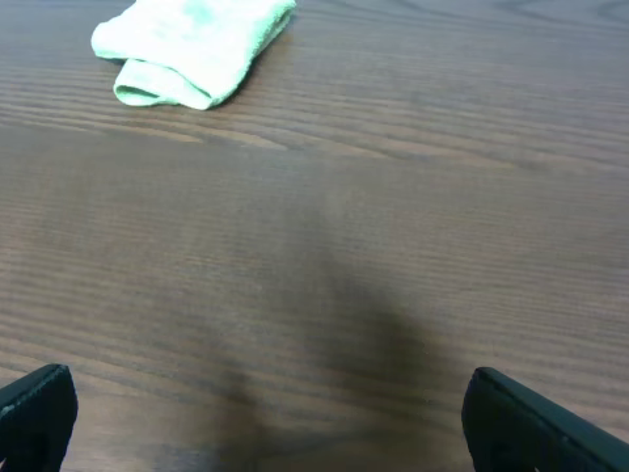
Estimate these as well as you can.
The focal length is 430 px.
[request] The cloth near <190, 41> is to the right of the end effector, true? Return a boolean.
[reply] False
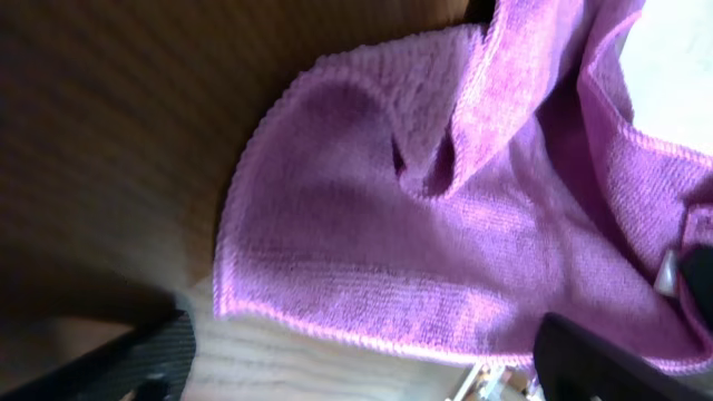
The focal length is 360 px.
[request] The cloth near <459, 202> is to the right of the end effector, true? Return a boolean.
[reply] True
